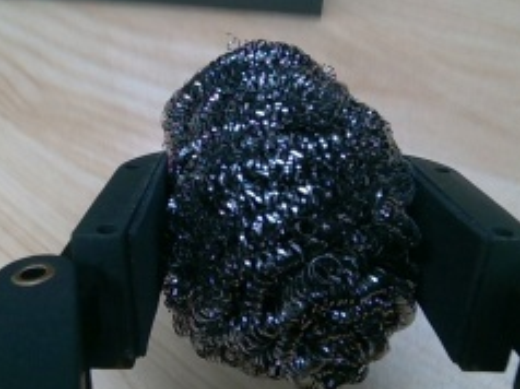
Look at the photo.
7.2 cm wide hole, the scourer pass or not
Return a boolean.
True
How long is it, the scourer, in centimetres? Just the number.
6.8
